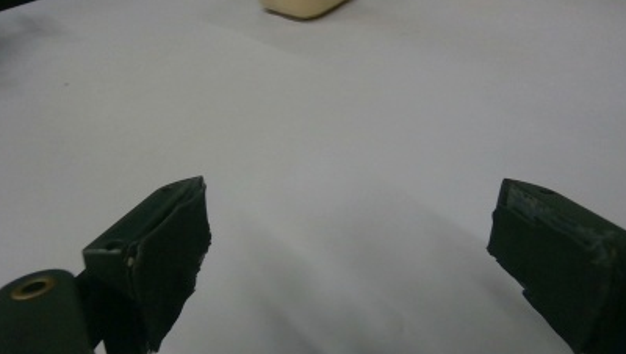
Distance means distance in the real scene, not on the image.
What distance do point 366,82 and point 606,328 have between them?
8.12 inches

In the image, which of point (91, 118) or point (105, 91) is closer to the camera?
point (91, 118)

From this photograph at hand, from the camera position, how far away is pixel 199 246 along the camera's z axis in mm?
84

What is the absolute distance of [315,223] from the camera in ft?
0.54

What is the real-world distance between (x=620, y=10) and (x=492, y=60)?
0.13 meters

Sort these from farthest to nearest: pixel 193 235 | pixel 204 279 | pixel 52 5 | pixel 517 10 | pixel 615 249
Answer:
1. pixel 52 5
2. pixel 517 10
3. pixel 204 279
4. pixel 193 235
5. pixel 615 249

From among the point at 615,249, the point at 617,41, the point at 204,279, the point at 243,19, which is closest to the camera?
the point at 615,249

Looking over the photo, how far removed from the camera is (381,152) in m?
0.19

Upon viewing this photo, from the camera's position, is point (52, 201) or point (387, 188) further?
point (52, 201)

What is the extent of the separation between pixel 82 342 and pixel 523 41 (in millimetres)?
310

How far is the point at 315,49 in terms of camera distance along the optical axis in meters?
0.28

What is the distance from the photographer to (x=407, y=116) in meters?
0.21

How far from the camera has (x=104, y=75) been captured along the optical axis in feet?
0.98

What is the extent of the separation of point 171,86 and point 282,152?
130 mm

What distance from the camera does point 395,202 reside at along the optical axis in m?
0.17

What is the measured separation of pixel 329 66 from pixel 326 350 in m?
0.20

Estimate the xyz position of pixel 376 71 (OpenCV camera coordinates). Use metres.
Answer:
(0.047, -0.078, 0.252)

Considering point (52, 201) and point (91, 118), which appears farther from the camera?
point (91, 118)

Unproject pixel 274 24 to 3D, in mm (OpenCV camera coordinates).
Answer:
(-37, -149, 330)

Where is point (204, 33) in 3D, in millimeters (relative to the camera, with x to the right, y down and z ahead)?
(-107, -141, 334)

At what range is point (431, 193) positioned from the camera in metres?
0.17

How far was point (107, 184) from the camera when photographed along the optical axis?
0.663 ft
